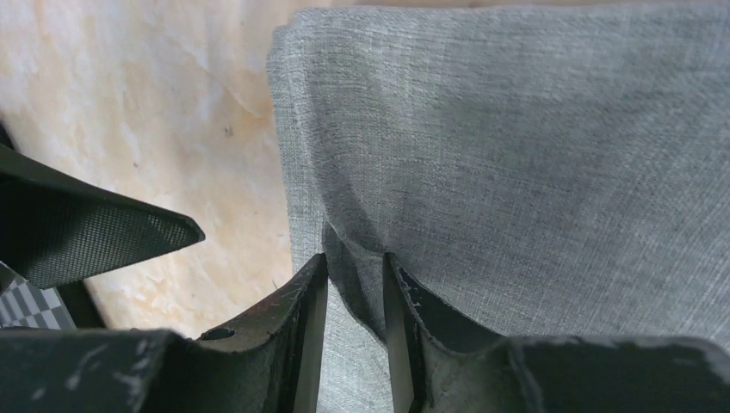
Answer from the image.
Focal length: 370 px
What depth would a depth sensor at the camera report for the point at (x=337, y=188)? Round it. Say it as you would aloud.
Fifteen centimetres
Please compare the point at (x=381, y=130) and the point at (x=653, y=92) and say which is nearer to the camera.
The point at (x=653, y=92)
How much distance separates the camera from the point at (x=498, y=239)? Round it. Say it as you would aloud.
Twelve centimetres
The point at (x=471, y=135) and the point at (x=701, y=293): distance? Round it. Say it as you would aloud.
Seven centimetres
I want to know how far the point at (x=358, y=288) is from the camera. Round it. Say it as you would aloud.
Sixteen centimetres
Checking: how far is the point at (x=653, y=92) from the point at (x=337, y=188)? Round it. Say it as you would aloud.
Eleven centimetres
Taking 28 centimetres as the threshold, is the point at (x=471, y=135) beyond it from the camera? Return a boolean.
False
